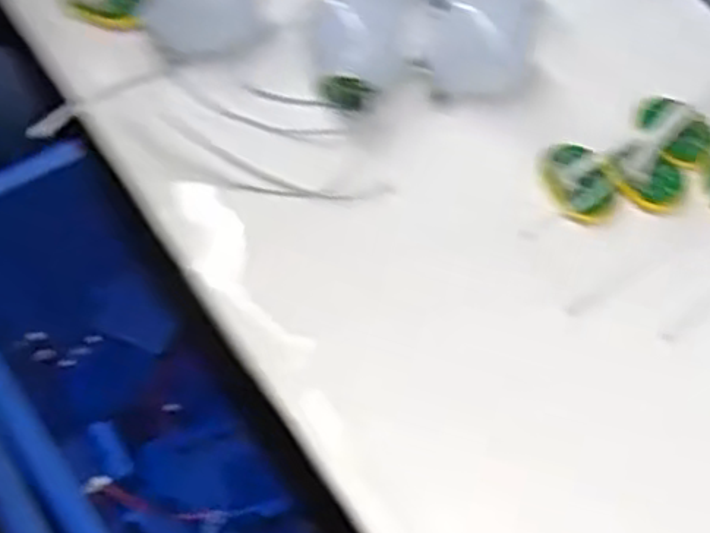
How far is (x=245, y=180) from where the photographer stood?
541mm

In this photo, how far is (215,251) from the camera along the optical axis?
508 millimetres

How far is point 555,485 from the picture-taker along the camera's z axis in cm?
42.2

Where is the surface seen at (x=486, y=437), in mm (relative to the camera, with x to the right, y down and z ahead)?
(66, 85, 438)

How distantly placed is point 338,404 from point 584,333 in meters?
0.132

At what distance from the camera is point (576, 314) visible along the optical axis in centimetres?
46.6

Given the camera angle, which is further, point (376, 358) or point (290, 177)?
point (290, 177)

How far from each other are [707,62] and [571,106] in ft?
0.327

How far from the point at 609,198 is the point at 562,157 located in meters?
0.039

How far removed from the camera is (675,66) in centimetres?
53.9

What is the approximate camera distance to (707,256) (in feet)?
1.534

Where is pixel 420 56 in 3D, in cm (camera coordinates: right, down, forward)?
(4.3, -12.6, 54.8)

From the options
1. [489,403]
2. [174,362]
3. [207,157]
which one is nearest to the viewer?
[489,403]

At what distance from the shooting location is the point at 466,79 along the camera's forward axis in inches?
21.42

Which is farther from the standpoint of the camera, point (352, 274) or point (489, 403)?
point (352, 274)

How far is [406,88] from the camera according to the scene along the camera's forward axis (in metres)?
0.561

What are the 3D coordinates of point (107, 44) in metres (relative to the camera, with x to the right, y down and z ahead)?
(-0.148, -0.140, 0.637)

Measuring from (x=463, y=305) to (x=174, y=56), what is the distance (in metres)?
0.250

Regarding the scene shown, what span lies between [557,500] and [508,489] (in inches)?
0.96

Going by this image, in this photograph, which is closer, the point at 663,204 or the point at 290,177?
the point at 663,204

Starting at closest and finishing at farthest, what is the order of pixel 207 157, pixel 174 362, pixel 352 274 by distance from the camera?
pixel 352 274, pixel 207 157, pixel 174 362

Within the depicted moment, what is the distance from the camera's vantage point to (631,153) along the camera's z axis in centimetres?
49.1

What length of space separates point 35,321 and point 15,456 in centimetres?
25.9
